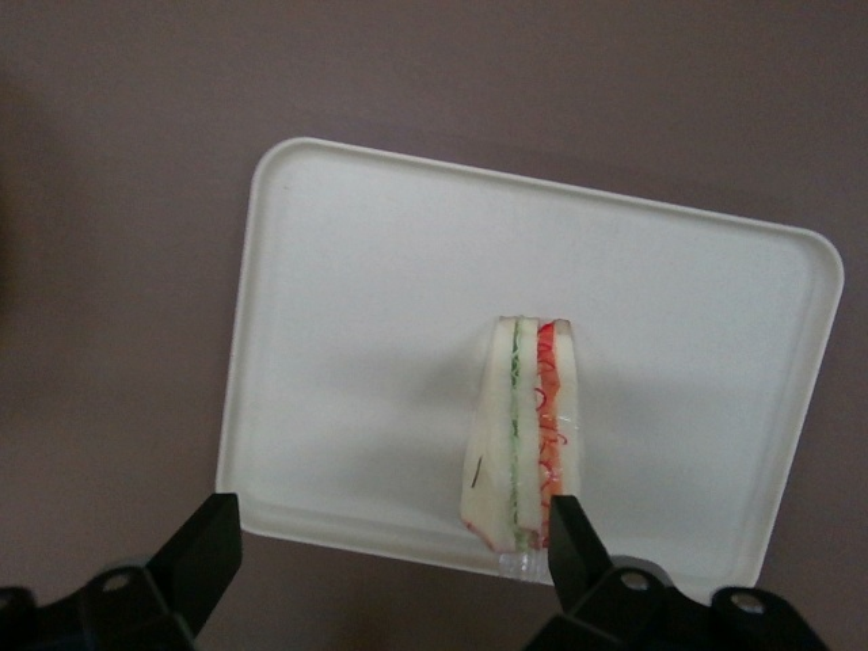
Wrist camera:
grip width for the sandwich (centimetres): 7.1
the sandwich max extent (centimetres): 13.9
